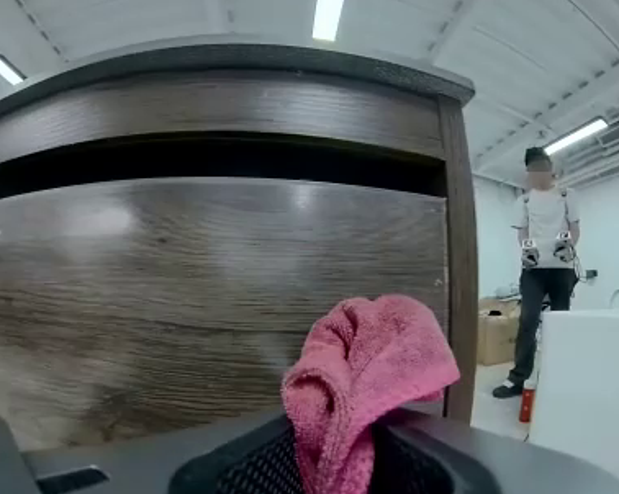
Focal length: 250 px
Depth of the spot at (x=485, y=128) from the viewer? Round it. Answer in a sentence. The camera is separated from the spot at (x=485, y=128) by 2.72 m.
From this vantage point, how far off is the spot at (x=493, y=195)? Round it. Answer in a sentence. The spot at (x=493, y=195) is at a depth of 3.56 m.
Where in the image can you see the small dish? I can't find the small dish in this picture.
Point to the cloth, then give the depth in meters. (x=354, y=417), 0.06 m
